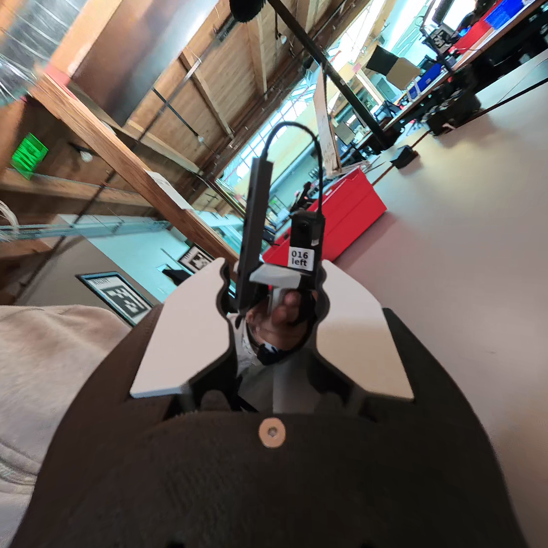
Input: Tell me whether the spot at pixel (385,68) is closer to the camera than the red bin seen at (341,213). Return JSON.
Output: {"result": false}
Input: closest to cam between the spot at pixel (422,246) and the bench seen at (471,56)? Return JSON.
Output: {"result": "spot at pixel (422,246)"}
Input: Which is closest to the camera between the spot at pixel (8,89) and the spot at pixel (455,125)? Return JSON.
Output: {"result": "spot at pixel (455,125)"}
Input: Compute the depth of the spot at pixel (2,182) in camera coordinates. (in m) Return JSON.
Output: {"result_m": 2.37}
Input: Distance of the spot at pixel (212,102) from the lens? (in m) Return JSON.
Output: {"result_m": 4.12}
